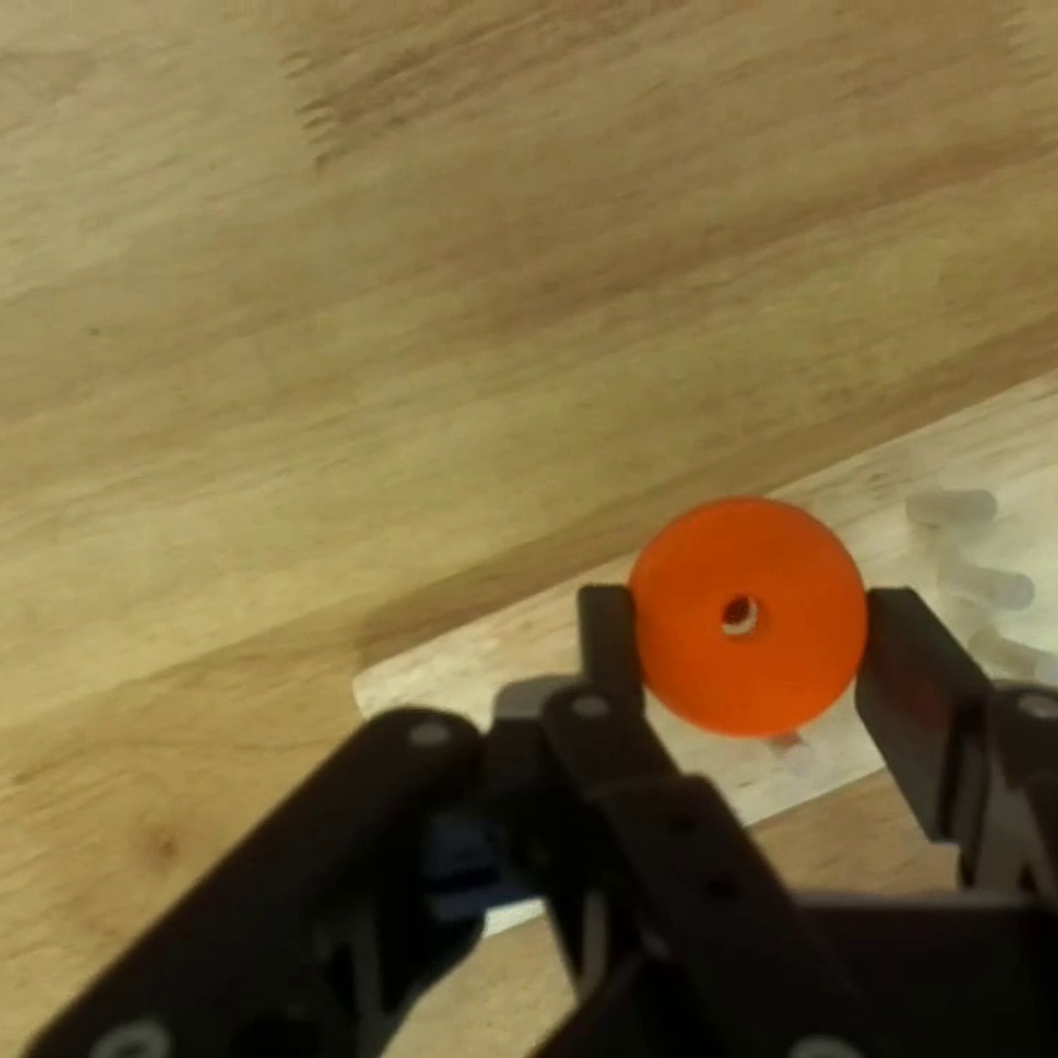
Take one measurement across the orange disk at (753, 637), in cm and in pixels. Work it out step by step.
Actual size ≈ 3.5 cm
Edges: (735, 498), (766, 737)
Size in the image = √((766 - 735)² + (737 - 498)²) = 241 px
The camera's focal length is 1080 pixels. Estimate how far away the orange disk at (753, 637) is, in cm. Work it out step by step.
Distance from the camera = focal length · actual size / size in the image = 1080 · 3.5 / 241 = 15.7 cm
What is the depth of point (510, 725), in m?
0.130
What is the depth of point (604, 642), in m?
0.145
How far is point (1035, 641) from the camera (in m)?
0.204
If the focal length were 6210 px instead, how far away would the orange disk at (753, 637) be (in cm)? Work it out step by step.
Distance from the camera = focal length · actual size / size in the image = 6210 · 3.5 / 241 = 90.2 cm
